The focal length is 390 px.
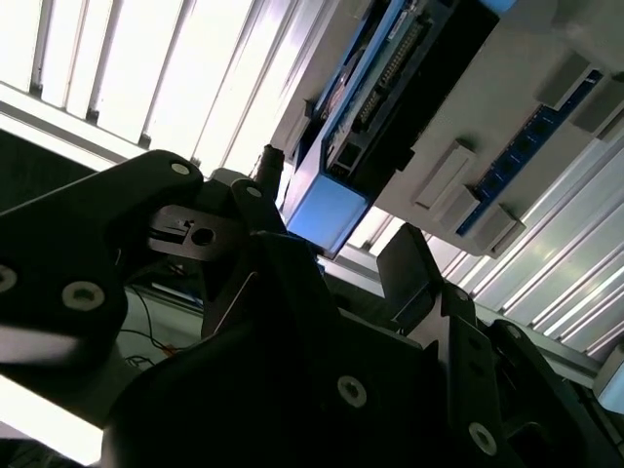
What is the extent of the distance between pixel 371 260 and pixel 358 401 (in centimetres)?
28.7

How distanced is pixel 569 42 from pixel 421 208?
0.174 metres

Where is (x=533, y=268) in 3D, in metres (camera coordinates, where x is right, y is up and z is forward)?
(0.202, -0.033, 0.347)

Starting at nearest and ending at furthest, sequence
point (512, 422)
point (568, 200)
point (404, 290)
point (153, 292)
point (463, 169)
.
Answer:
point (512, 422)
point (404, 290)
point (463, 169)
point (568, 200)
point (153, 292)

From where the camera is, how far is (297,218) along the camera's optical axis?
0.144 metres

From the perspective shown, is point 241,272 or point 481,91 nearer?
point 241,272

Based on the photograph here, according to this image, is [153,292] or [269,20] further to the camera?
[153,292]

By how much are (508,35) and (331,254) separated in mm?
203

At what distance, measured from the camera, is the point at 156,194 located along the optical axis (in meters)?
0.090

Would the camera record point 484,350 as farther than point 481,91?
No

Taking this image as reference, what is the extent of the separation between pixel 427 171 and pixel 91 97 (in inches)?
9.92

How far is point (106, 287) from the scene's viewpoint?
6.4 centimetres

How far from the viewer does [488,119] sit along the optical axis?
0.271 m

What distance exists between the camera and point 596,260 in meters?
0.342

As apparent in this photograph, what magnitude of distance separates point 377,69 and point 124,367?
11.4cm

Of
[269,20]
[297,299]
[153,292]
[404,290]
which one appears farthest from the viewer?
[153,292]

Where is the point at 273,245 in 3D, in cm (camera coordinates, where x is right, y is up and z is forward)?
(-0.8, -0.3, 8.8)

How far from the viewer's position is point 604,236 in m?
0.329

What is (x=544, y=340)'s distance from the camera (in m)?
0.395

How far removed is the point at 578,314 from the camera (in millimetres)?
376

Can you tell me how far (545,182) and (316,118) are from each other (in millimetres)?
190

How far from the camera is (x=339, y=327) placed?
75 mm

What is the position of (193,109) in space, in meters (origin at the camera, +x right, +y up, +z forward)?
(-0.085, 0.089, 0.279)
